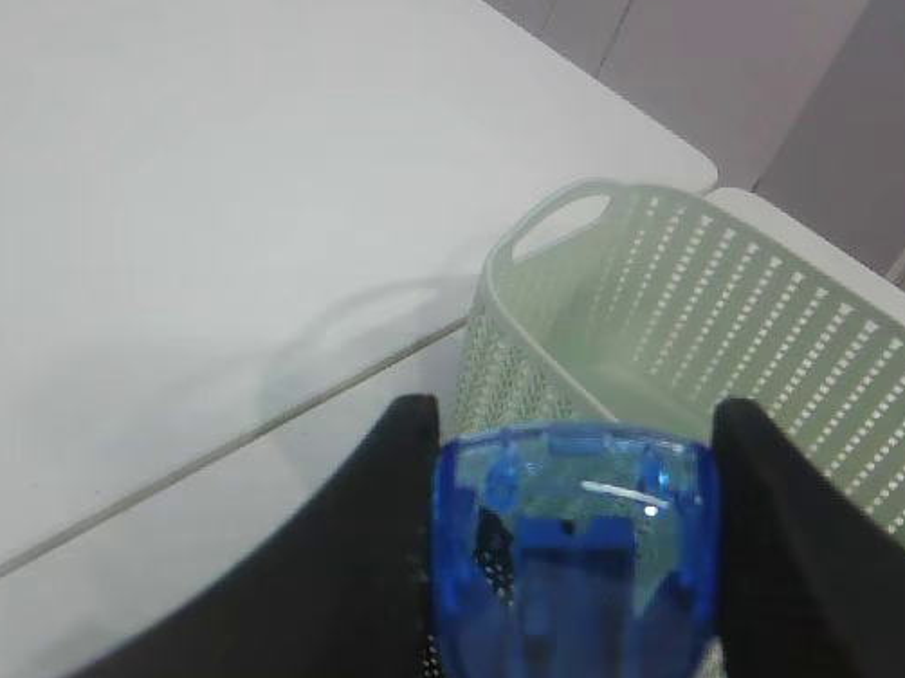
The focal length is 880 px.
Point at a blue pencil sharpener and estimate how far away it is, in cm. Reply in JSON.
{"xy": [575, 531], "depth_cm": 9.8}
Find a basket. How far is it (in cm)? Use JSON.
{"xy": [658, 312], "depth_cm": 40.3}
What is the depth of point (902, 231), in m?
1.362
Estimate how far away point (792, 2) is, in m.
1.553
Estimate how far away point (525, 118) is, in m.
0.597
